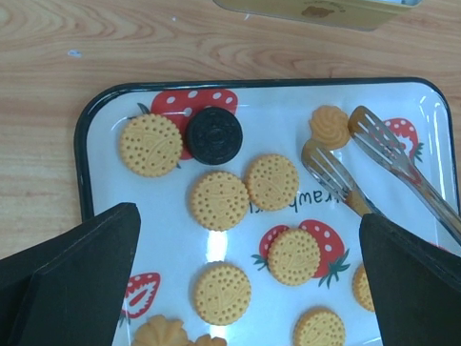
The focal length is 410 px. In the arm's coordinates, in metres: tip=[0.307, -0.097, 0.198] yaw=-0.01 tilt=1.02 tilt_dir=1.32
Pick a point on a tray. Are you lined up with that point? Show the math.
Tray: pixel (273, 103)
Where the gripper would land if lowered straight down: (162, 209)
Gap right in the image ≈ 0.090 m
Gap up in the image ≈ 0.093 m
Image right, in the arm's axes = (cos(yaw), sin(yaw)) = (cos(-0.01), sin(-0.01)) = (1.000, -0.010)
Image up, in the arm's axes = (-sin(yaw), cos(yaw)) = (0.010, 1.000)
Move = gap right · image right + gap up · image up = 0.090 · (1.000, -0.010) + 0.093 · (0.010, 1.000) = (0.091, 0.092) m
Goal = tip + move = (0.307, -0.097) + (0.091, 0.092) = (0.398, -0.005) m
Distance to move = √(0.091² + 0.092²) = 0.129 m
Lined up (within 0.02 m)? 0.129 ≥ 0.02, so no
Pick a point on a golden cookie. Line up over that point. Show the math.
Golden cookie: pixel (223, 284)
Where the gripper would land if lowered straight down: (162, 209)
Gap right in the image ≈ 0.049 m
Gap up in the image ≈ -0.059 m
Image right, in the arm's axes = (cos(yaw), sin(yaw)) = (cos(-0.01), sin(-0.01)) = (1.000, -0.010)
Image up, in the arm's axes = (-sin(yaw), cos(yaw)) = (0.010, 1.000)
Move = gap right · image right + gap up · image up = 0.049 · (1.000, -0.010) + (-0.059) · (0.010, 1.000) = (0.048, -0.059) m
Goal = tip + move = (0.307, -0.097) + (0.048, -0.059) = (0.355, -0.156) m
Distance to move = √(0.048² + (-0.059)²) = 0.076 m
Already lined up (within 0.02 m)? 0.076 ≥ 0.02, so no
